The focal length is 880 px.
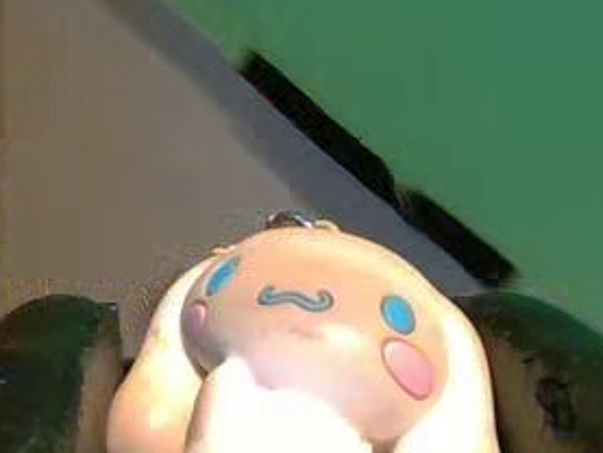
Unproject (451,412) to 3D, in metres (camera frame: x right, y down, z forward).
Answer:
(0.014, 0.017, 0.082)

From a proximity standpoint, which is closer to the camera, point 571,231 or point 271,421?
point 271,421

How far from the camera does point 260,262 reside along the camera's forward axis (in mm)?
86

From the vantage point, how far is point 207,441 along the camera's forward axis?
0.246 feet

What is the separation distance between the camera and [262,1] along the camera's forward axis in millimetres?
366

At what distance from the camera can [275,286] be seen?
83mm

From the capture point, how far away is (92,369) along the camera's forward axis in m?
0.080

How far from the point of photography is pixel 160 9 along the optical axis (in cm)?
44.3

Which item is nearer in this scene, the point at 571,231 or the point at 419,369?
the point at 419,369

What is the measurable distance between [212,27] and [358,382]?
33.8cm

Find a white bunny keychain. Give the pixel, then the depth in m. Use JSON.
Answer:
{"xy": [299, 417], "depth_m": 0.076}

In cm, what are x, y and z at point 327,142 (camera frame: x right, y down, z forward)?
(0.9, -3.5, 36.4)

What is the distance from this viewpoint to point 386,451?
0.079 meters

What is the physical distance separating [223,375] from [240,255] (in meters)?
0.014

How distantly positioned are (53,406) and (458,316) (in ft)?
0.135

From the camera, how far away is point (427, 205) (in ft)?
1.103

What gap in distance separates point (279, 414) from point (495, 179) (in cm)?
24.6
